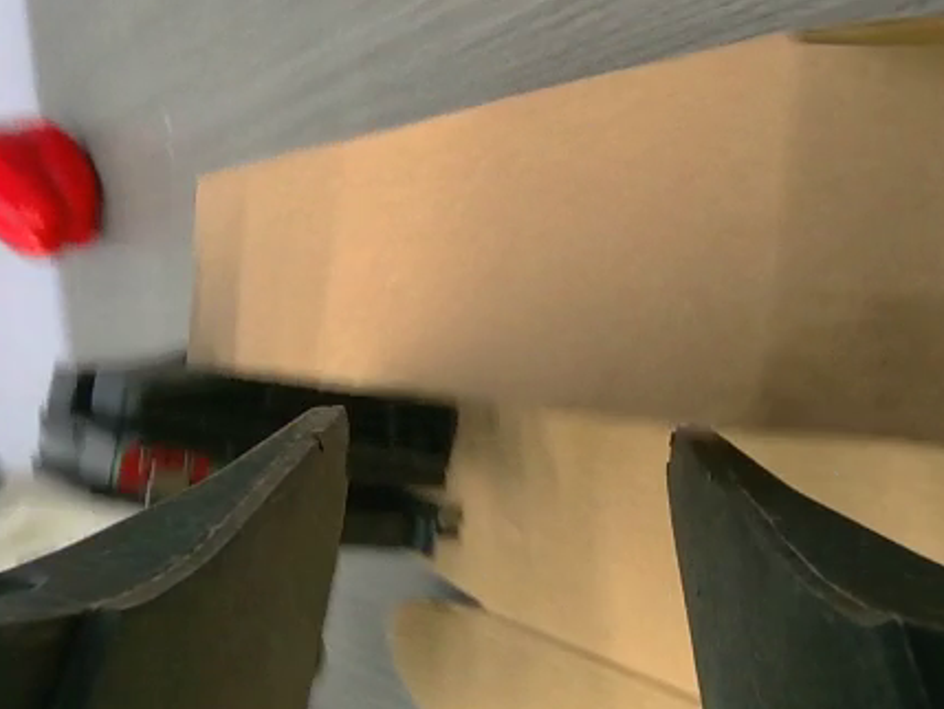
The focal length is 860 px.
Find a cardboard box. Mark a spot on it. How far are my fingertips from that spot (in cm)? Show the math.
Where the fingertips would meet: at (504, 438), depth: about 14.9 cm
Cardboard box: at (777, 234), depth: about 10.7 cm
Forward = object depth - fingertip depth = 10.7 - 14.9 = -4.2 cm
Right of the fingertips: about 3.5 cm
Down from the fingertips: about -3.0 cm
Straight-line distance = sqrt(forward^2 + right^2 + down^2) = sqrt((-4.2)^2 + 3.5^2 + (-3.0)^2) = 6.2 cm
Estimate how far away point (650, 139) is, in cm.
11.9
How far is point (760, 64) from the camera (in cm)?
11.0
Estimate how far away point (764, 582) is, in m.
0.09
